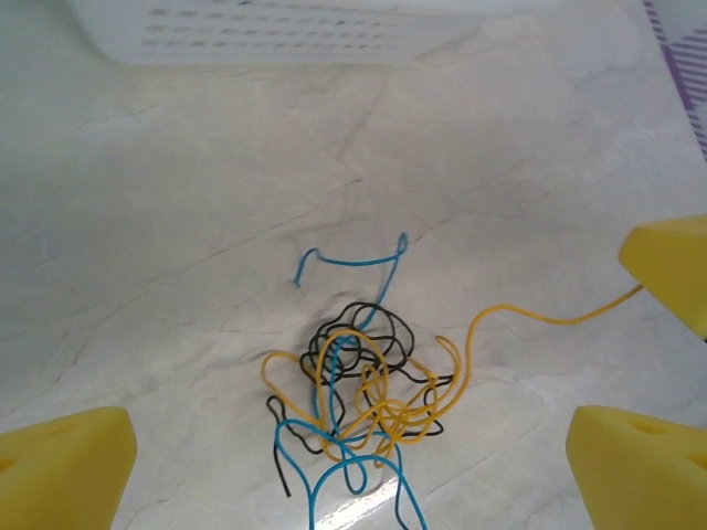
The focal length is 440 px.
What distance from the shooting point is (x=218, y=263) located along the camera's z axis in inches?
8.50

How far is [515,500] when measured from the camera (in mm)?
267

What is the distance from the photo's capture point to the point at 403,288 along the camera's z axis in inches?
10.40

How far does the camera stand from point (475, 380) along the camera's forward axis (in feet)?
0.899

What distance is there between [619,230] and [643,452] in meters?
0.375

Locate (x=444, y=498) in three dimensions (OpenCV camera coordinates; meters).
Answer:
(0.055, 0.132, 0.245)

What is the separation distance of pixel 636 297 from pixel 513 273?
0.150m

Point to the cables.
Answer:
(359,392)

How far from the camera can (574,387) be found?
0.314 meters

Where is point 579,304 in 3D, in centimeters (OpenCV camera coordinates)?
(18.2, 3.0, 33.8)

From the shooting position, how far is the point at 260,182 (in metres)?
0.236

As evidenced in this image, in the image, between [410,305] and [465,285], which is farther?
[465,285]

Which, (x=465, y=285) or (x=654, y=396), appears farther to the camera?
(x=654, y=396)

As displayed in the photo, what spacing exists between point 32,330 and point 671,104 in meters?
0.628

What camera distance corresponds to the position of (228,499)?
194mm

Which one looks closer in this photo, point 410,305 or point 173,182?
point 173,182

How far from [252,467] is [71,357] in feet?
0.306

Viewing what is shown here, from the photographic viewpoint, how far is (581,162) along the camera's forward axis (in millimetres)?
382
